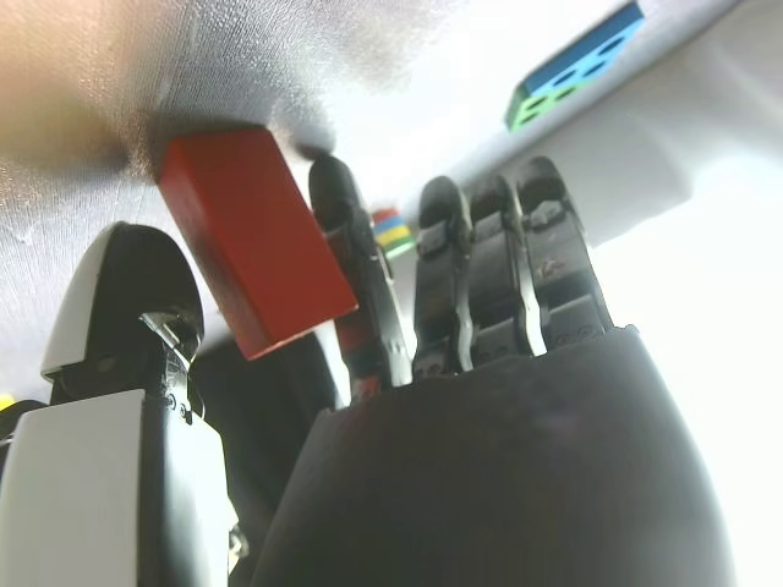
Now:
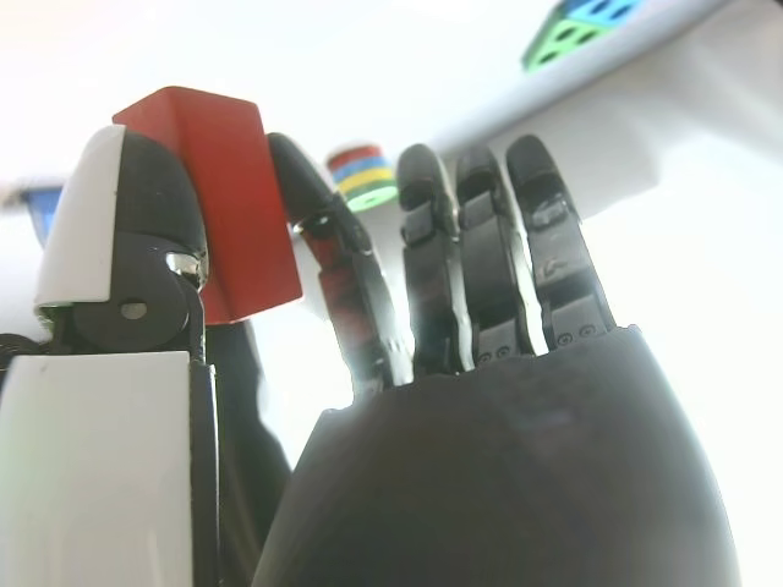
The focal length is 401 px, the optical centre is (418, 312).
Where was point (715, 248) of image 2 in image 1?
[758, 262]
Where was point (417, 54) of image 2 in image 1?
[391, 160]
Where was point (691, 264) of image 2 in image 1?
[735, 278]
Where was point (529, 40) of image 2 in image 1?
[505, 110]
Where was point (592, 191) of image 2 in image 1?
[619, 207]
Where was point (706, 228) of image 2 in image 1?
[746, 240]
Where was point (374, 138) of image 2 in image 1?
[385, 204]
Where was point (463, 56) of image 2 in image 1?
[439, 144]
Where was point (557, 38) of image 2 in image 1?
[529, 108]
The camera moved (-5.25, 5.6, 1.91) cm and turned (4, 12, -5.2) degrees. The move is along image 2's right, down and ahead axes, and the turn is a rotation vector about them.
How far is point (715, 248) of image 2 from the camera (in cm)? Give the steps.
Match in image 1: (758, 262)
Lens distortion: small
With the camera's turn undone = (758, 262) rotated by (-4, -12, 5.2) degrees = (634, 318)
Shift in x = 634 - 715 = -81 px
Pixels from centre = 634 - 418 = 216 px
Depth = (focal length × move right - pixels from centre × move ahead) / shift = (401 × (-5.25) - 216 × 1.91) / (-81) = (-2105.25 - 412.56) / (-81) = -2517.81 / (-81) = 31.1 cm
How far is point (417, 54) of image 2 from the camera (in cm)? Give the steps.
Match in image 1: (391, 160)
Lens distortion: small
With the camera's turn undone = (391, 160) rotated by (-4, -12, 5.2) degrees = (319, 181)
Shift in y = 181 - 54 = 127 px
Pixels from centre = 181 - 312 = -131 px
Depth = (focal length × move down - pixels from centre × move ahead) / shift = (401 × 5.6 - (-131) × 1.91) / 127 = (2245.6 - (-250.21)) / 127 = 2495.81 / 127 = 19.7 cm
